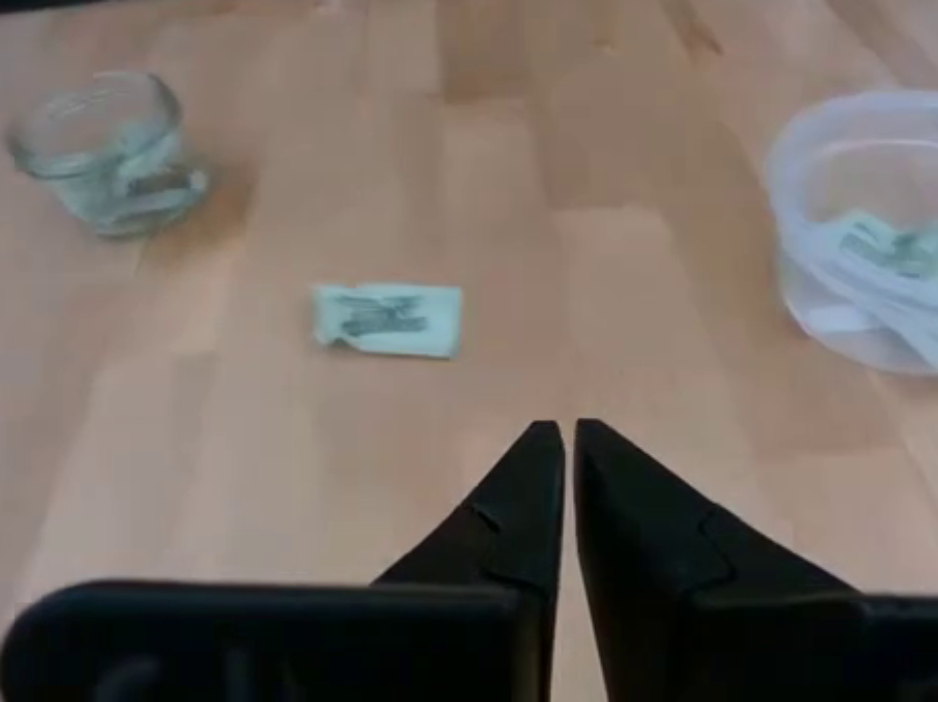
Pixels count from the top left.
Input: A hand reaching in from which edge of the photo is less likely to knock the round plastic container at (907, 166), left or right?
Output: Left.
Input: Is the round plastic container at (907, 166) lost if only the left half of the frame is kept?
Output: Yes.
